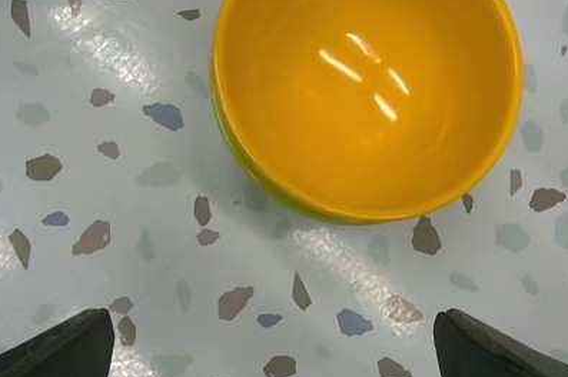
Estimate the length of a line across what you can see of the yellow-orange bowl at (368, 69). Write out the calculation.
True size ≈ 10.9 cm
Edges: (212, 67), (521, 67)
Size in pixels = 521 - 212 = 309 px
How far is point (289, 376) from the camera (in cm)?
27.5
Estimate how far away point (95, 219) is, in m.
0.260
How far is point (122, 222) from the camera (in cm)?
26.2
